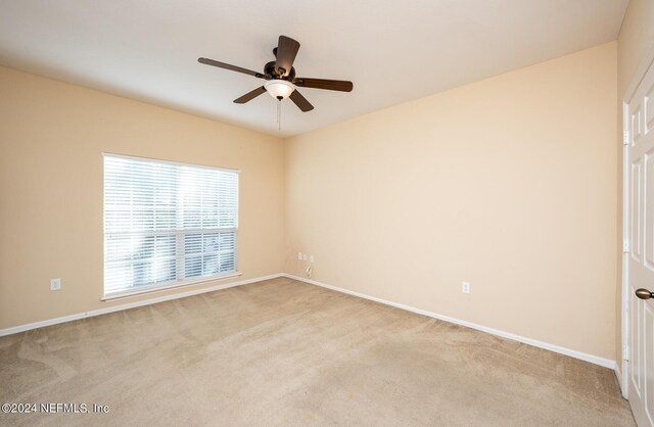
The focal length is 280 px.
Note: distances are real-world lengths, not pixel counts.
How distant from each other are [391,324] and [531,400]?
144 cm

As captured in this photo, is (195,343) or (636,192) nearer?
(636,192)

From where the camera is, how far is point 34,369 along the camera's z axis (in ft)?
7.29

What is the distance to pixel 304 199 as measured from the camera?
5133 millimetres

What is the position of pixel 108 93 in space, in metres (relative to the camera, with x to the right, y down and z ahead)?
(-2.68, -1.48, 3.45)

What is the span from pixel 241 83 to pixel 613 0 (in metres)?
3.10

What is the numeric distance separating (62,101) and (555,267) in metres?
5.38

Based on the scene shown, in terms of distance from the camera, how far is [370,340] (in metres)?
2.77

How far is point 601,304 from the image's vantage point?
7.68ft

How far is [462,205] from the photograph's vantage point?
10.3 ft

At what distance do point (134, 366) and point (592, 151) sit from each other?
4.21 meters

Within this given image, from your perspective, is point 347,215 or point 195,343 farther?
point 347,215

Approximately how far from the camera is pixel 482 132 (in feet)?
9.78

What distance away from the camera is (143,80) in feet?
10.1

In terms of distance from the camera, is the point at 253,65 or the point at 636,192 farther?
the point at 253,65

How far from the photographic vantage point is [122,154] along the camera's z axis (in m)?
3.57

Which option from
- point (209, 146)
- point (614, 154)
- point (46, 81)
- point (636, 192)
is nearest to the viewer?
point (636, 192)

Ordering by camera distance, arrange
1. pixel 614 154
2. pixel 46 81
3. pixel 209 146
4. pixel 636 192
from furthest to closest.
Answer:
pixel 209 146 → pixel 46 81 → pixel 614 154 → pixel 636 192

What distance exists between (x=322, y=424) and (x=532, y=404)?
1.41 meters

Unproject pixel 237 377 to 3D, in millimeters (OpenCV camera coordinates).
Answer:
(-687, 1260, 2152)

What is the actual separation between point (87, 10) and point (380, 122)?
314 cm

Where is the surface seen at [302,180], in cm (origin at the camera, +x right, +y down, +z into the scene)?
(-44, -61, 514)

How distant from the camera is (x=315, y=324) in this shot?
3158 millimetres
